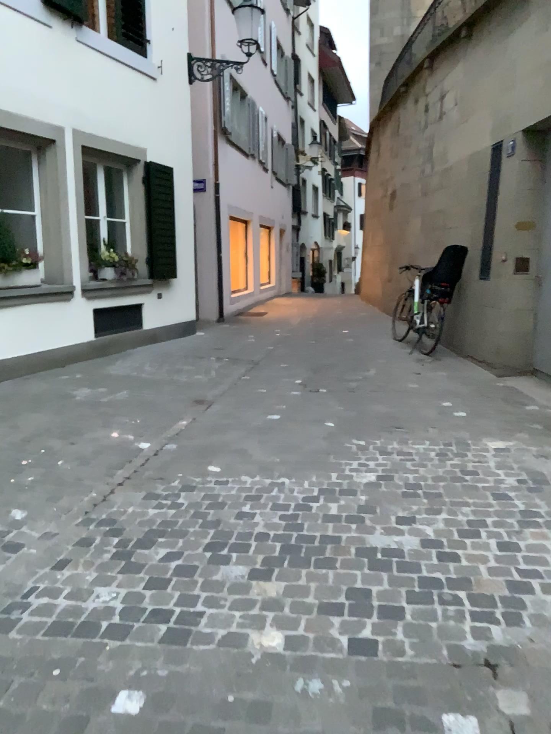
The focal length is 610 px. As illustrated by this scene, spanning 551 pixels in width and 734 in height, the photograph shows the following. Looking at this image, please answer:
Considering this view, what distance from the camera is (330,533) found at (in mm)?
2844

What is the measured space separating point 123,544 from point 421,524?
4.55 feet

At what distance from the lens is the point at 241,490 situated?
339cm

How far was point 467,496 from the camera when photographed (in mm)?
3184

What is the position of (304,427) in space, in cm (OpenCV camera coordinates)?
(22, 50, 453)

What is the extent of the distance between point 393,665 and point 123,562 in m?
1.25

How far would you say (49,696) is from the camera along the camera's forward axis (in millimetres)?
1856

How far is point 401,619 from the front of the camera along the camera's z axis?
2.17 metres

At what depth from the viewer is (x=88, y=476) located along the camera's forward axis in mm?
3637

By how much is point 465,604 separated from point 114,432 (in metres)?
2.89

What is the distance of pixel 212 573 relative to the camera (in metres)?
2.53

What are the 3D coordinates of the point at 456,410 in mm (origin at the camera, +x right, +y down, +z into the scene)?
(1432, 402, 4824)

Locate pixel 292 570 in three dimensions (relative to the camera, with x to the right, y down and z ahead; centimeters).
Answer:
(8, 87, 253)

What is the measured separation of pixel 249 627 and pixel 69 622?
2.16 feet

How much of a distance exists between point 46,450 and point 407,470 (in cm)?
233

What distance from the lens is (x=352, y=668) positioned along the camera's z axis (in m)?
1.93

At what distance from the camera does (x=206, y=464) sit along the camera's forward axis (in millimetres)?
3809

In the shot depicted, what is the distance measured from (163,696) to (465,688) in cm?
90
